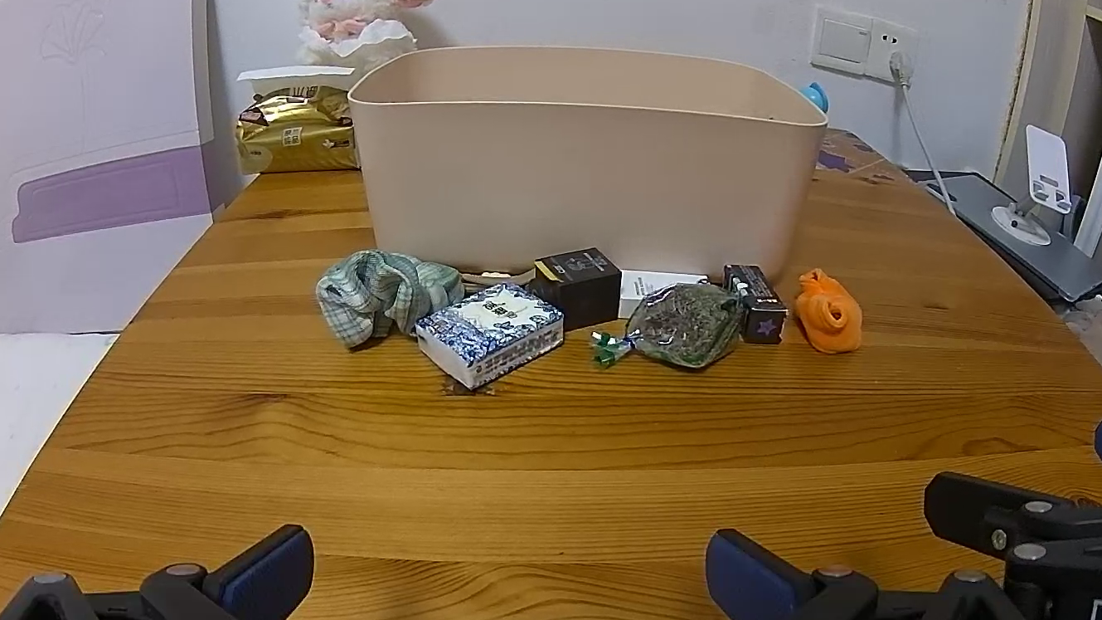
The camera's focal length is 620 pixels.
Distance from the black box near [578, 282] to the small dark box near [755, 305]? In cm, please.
10.2 centimetres.

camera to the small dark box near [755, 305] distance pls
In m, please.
0.331 metres.

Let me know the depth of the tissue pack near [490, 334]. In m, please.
0.310 metres.

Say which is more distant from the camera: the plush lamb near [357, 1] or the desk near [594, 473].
The plush lamb.

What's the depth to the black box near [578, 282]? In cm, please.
33.4 centimetres.

